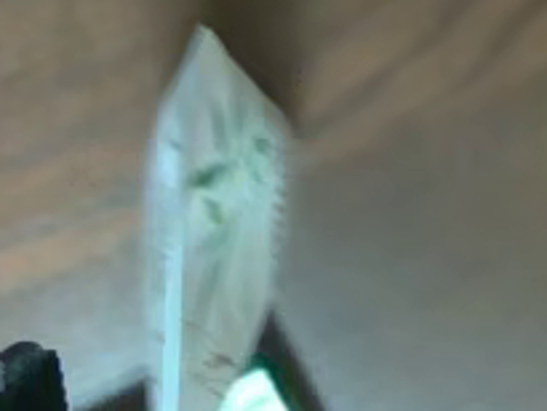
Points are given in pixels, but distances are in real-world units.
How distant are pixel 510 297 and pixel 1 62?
21.8 centimetres

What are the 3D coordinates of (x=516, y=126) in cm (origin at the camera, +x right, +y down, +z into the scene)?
(9.6, -3.1, 33.5)

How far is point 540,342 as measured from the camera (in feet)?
1.150

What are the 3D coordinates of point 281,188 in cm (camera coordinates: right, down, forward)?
(0.4, -0.7, 33.6)

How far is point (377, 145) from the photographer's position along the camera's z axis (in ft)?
1.104

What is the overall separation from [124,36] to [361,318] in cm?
14.4

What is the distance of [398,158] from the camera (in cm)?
33.7

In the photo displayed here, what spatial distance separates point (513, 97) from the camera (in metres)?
0.334

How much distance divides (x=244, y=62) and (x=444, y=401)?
0.157 m

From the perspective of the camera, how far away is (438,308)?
0.348 meters

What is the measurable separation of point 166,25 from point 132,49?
0.053 feet

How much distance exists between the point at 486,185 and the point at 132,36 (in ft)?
0.491

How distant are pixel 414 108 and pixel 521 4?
58 mm

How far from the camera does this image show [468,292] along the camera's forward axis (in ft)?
1.138

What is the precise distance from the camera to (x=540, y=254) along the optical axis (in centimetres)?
34.4

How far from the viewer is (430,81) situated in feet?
1.090

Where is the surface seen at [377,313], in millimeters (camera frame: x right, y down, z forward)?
(42, 42, 348)

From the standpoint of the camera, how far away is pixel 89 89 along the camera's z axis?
33.2 centimetres
